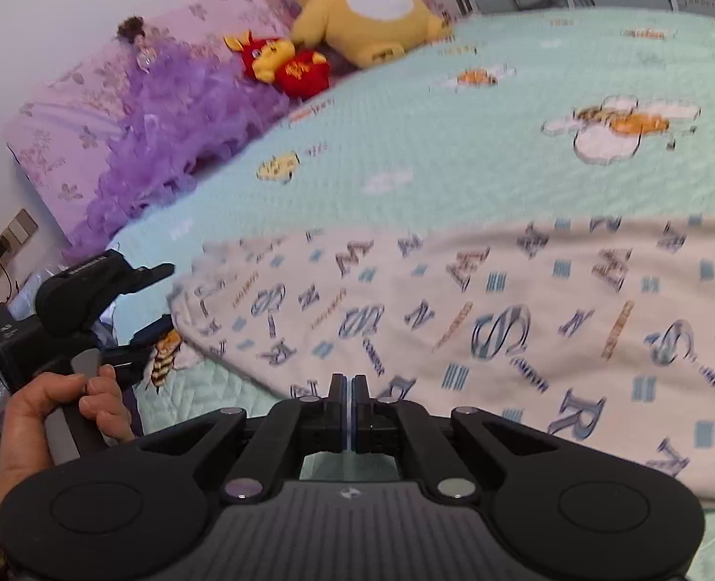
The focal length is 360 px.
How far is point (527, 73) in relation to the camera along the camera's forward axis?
43.7cm

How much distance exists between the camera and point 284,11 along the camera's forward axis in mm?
947

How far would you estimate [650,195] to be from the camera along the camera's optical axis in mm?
186

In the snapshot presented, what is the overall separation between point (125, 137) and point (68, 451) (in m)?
0.882

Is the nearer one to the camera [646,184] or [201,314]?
[646,184]

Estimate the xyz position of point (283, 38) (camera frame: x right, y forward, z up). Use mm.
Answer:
(-240, 961, 833)

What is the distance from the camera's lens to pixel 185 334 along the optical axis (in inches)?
10.97

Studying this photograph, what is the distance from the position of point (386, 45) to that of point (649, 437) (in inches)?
45.28

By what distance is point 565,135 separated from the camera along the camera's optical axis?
0.278 metres

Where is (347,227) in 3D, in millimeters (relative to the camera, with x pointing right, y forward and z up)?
(-8, 308, 54)

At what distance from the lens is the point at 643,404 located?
10.9cm

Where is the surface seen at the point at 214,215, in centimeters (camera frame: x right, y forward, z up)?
(-20.8, 49.1, 11.0)

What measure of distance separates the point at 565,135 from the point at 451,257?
0.197m

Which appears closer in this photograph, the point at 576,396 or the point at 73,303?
the point at 576,396

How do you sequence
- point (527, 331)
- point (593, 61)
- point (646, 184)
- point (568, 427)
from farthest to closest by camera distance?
point (593, 61) > point (646, 184) > point (527, 331) > point (568, 427)

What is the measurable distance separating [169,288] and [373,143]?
30.9 centimetres

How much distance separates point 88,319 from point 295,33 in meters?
1.056

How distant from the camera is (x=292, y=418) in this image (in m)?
0.086

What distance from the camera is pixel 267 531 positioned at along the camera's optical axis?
45mm

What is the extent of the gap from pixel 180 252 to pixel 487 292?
41.1cm

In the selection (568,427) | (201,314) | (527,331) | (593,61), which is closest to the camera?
(568,427)

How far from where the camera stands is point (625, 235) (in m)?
0.165

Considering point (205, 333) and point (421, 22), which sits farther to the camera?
point (421, 22)
